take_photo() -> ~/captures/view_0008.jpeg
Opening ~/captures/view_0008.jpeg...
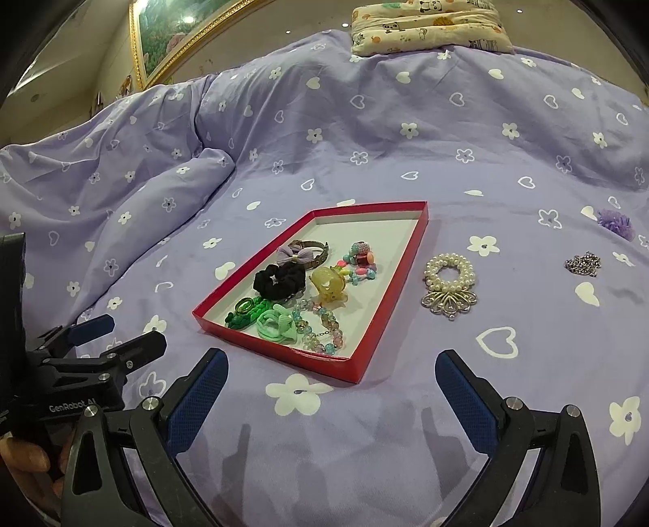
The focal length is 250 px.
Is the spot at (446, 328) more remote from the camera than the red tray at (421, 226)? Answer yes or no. no
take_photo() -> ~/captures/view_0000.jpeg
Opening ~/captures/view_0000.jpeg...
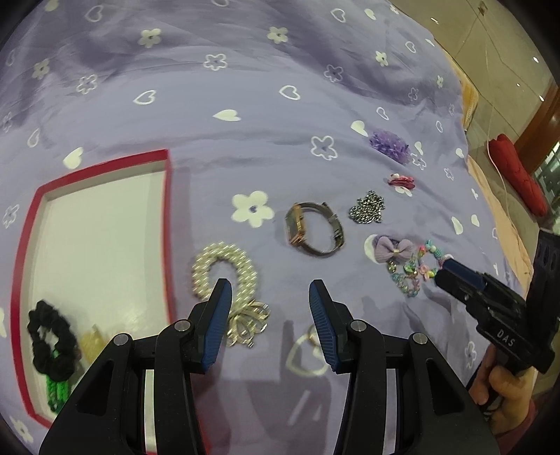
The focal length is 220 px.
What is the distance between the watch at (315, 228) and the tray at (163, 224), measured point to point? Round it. 15 cm
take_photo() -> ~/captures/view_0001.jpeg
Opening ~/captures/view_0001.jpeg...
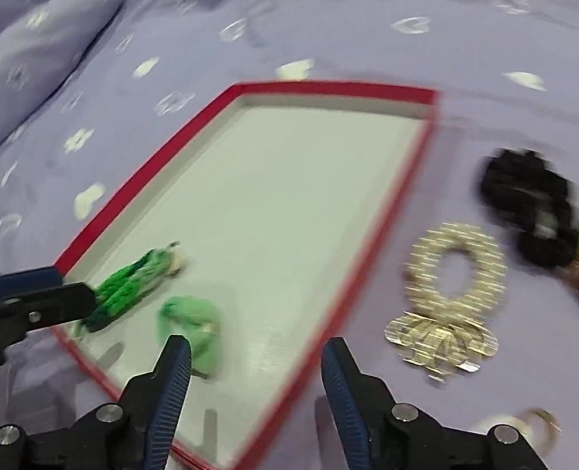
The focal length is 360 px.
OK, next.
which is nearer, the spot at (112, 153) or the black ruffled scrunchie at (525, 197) the black ruffled scrunchie at (525, 197)
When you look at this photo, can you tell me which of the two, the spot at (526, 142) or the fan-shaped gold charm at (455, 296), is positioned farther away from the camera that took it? the spot at (526, 142)
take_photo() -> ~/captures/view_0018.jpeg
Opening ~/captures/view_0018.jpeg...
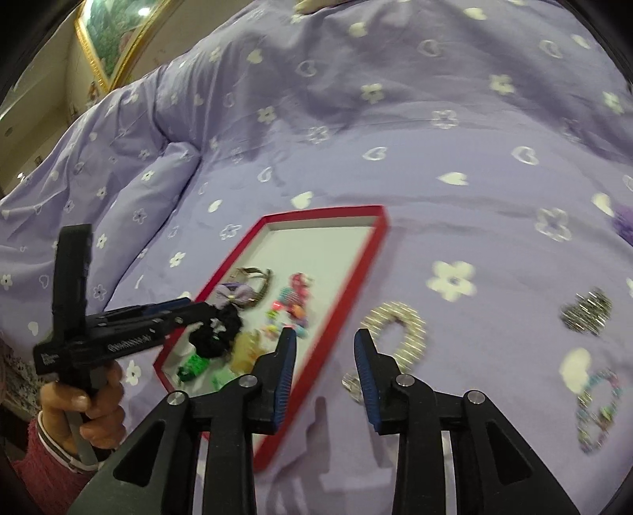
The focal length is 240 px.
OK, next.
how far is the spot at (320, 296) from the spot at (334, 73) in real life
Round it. 42 cm
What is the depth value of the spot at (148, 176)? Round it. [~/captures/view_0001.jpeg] 30 cm
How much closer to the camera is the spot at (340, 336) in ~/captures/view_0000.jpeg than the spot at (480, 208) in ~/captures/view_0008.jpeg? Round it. 25 cm
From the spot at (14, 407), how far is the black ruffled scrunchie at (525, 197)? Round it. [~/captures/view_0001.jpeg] 34 cm
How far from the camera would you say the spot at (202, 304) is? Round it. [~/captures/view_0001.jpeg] 20 cm
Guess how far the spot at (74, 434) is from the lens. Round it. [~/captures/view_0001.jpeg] 6 cm
